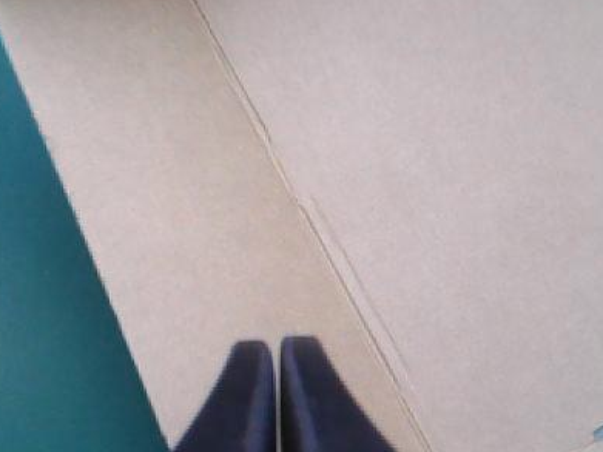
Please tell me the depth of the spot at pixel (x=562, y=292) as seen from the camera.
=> Around 328 mm
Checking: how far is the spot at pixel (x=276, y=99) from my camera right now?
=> Around 383 mm
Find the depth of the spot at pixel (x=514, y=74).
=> Around 373 mm
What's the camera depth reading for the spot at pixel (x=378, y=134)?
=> Around 371 mm
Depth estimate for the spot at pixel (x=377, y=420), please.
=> Around 318 mm
